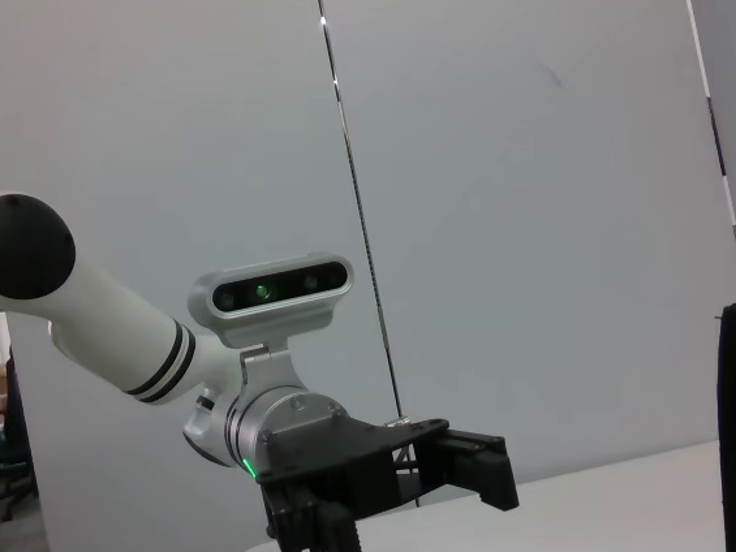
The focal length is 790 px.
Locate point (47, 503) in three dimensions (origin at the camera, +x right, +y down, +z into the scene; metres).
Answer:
(-0.337, 0.239, 0.837)

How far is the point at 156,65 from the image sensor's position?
849 millimetres

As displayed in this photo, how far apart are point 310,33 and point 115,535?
57.9 cm

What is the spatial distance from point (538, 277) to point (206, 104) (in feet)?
1.352

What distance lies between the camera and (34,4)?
836mm

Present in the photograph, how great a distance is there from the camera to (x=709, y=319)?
897 millimetres

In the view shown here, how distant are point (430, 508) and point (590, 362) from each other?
0.787 ft

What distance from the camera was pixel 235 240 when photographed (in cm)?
85.7

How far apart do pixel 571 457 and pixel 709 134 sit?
393mm

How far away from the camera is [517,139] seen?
2.870 feet

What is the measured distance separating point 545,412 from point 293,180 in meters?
0.379

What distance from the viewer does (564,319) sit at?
885mm

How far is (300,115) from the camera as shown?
861mm

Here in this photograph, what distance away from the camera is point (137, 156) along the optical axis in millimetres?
847

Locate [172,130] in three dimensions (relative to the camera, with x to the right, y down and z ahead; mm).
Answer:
(-211, -157, 851)

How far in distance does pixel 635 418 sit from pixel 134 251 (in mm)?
581

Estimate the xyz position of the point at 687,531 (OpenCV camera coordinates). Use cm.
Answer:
(26.7, 21.5, 67.4)

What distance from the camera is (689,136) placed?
0.891 metres
